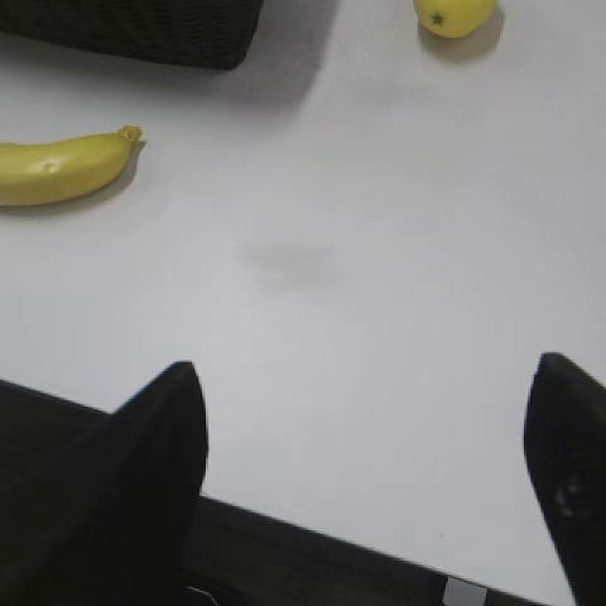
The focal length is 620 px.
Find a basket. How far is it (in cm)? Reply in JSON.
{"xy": [184, 32], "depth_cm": 38.5}
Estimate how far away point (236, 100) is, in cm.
41.6
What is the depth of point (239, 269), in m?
0.360
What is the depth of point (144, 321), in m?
0.343
